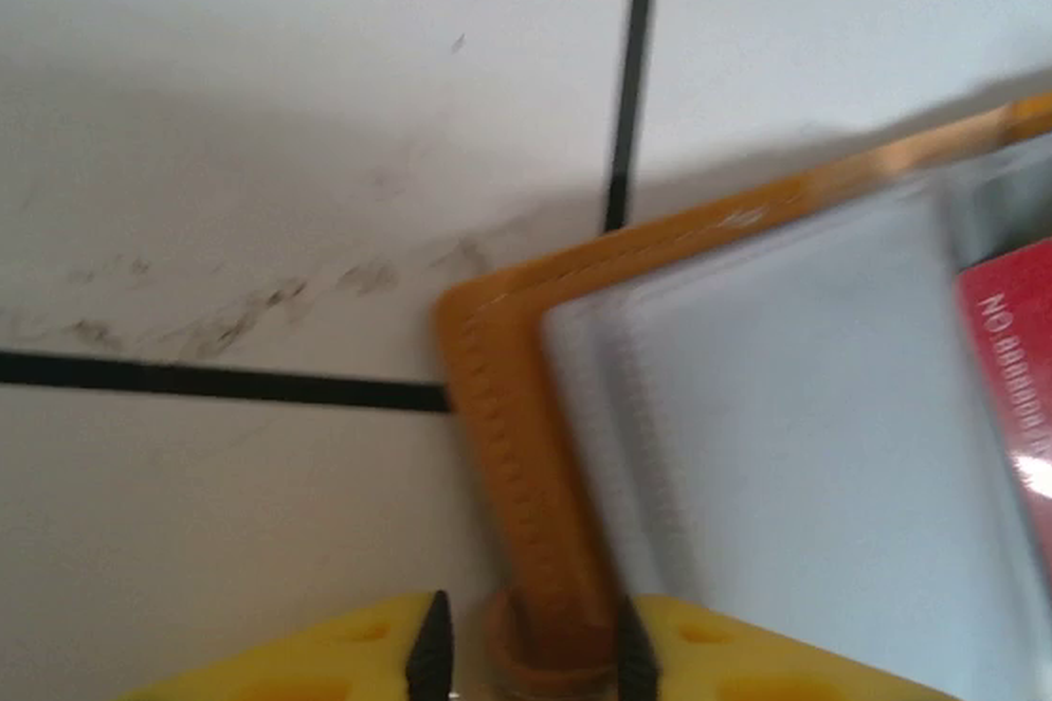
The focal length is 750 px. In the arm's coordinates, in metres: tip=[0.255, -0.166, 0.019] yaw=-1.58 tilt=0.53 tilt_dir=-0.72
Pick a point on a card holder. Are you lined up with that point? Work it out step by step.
Card holder: at (508, 446)
Where the gripper would land: (520, 612)
Gap right in the picture: about -0.001 m
Gap up in the picture: about 0.022 m
Picture right, in the arm's axes = (cos(yaw), sin(yaw)) = (cos(-1.58), sin(-1.58)) = (-0.009, -1.000)
Picture up, in the arm's axes = (-sin(yaw), cos(yaw)) = (1.000, -0.009)
Move = gap right * picture right + gap up * picture up = -0.001 * (-0.009, -1.000) + 0.022 * (1.000, -0.009) = (0.022, 0.001) m
Target = tip + move = (0.255, -0.166) + (0.022, 0.001) = (0.277, -0.165) m
Distance to move = sqrt(0.022^2 + 0.001^2) = 0.022 m
Lined up (within 0.02 m)? 0.022 >= 0.02, so no
